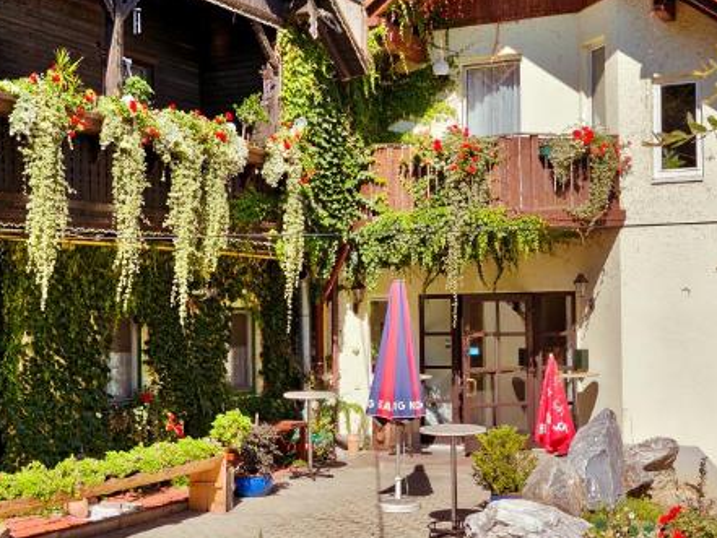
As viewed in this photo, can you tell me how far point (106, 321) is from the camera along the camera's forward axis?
51.9 ft

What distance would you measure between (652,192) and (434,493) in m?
6.04

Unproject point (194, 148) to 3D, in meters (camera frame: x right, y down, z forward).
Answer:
(-2.23, -1.64, 15.76)

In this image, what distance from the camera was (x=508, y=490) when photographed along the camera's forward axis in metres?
14.8

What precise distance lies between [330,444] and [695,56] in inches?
347

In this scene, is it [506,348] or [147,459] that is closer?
[147,459]

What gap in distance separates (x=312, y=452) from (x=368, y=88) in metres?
6.43

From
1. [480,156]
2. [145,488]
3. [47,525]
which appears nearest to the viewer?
[47,525]

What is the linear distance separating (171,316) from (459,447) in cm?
664

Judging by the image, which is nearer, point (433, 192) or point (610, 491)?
point (610, 491)

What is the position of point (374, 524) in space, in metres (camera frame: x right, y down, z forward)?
(0.21, 3.25, 14.84)

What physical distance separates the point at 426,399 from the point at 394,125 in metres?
5.02

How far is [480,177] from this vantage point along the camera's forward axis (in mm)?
19291

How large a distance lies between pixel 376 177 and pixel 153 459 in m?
7.81

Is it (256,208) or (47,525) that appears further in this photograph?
(256,208)

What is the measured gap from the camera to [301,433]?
19641 mm

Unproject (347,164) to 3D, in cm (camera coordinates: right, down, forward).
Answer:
(-20, -178, 1988)

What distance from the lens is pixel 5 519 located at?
1326cm

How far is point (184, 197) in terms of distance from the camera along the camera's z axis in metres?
15.7

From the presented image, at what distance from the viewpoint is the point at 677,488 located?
16.7 meters

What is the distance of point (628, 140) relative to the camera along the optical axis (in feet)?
62.0

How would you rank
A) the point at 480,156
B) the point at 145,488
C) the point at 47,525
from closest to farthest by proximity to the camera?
the point at 47,525, the point at 145,488, the point at 480,156

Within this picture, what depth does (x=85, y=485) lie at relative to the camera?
1287cm
